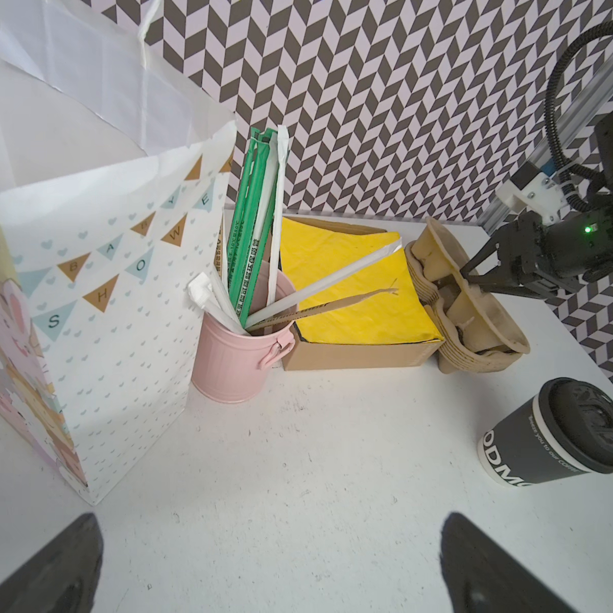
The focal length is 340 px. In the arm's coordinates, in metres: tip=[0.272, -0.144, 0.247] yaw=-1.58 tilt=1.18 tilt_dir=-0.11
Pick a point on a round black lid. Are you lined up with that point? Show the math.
Round black lid: at (589, 418)
Where the gripper would land if it went straight down: (187, 608)
Gap right in the image ≈ 0.351 m
Gap up in the image ≈ 0.134 m
Image right, in the arm's axes = (cos(yaw), sin(yaw)) = (cos(-1.58), sin(-1.58)) = (-0.009, -1.000)
Image up, in the arm's axes = (-sin(yaw), cos(yaw)) = (1.000, -0.009)
Move = gap right * image right + gap up * image up = 0.351 * (-0.009, -1.000) + 0.134 * (1.000, -0.009) = (0.131, -0.352) m
New position = tip + move = (0.272, -0.144) + (0.131, -0.352) = (0.403, -0.496) m
Length of the move = sqrt(0.131^2 + (-0.352)^2) = 0.376 m
Lined up (within 0.02 m)? 0.376 >= 0.02, so no
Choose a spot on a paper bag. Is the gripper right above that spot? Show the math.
Paper bag: at (41, 277)
Where the gripper would land if it went straight down: (187, 608)
Gap right in the image ≈ -0.077 m
Gap up in the image ≈ 0.064 m
Image right, in the arm's axes = (cos(yaw), sin(yaw)) = (cos(-1.58), sin(-1.58)) = (-0.009, -1.000)
Image up, in the arm's axes = (-sin(yaw), cos(yaw)) = (1.000, -0.009)
Move = gap right * image right + gap up * image up = -0.077 * (-0.009, -1.000) + 0.064 * (1.000, -0.009) = (0.065, 0.076) m
New position = tip + move = (0.272, -0.144) + (0.065, 0.076) = (0.337, -0.068) m
Length of the move = sqrt(0.065^2 + 0.076^2) = 0.100 m
Lined up (within 0.02 m)? 0.100 >= 0.02, so no
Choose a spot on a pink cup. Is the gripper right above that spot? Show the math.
Pink cup: at (235, 358)
Where the gripper would land if it went straight down: (187, 608)
Gap right in the image ≈ 0.015 m
Gap up in the image ≈ 0.169 m
Image right, in the arm's axes = (cos(yaw), sin(yaw)) = (cos(-1.58), sin(-1.58)) = (-0.009, -1.000)
Image up, in the arm's axes = (-sin(yaw), cos(yaw)) = (1.000, -0.009)
Move = gap right * image right + gap up * image up = 0.015 * (-0.009, -1.000) + 0.169 * (1.000, -0.009) = (0.169, -0.017) m
New position = tip + move = (0.272, -0.144) + (0.169, -0.017) = (0.441, -0.161) m
Length of the move = sqrt(0.169^2 + (-0.017)^2) = 0.170 m
Lined up (within 0.02 m)? 0.170 >= 0.02, so no
